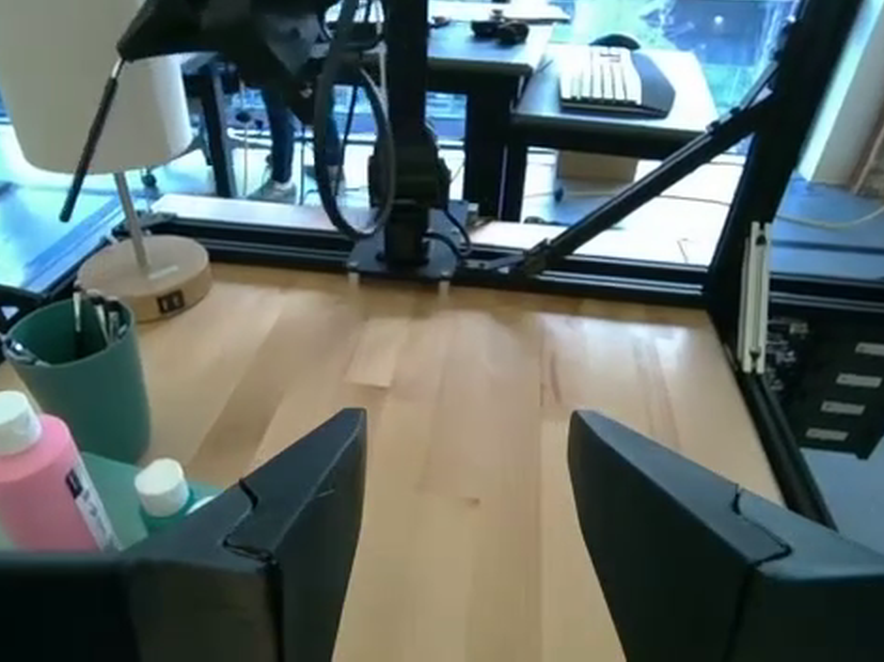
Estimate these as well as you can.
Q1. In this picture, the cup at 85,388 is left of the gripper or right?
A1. Left

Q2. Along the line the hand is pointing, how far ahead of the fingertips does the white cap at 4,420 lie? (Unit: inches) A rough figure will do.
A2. Around 7 inches

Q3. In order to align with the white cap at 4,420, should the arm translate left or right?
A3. Left

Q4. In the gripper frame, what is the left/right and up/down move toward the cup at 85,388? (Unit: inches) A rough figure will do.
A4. Left by 9 inches, then down by 5 inches

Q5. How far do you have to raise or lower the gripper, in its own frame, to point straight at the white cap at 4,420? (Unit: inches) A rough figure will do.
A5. Down by 4 inches

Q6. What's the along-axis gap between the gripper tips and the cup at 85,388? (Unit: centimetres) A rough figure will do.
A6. Around 28 centimetres

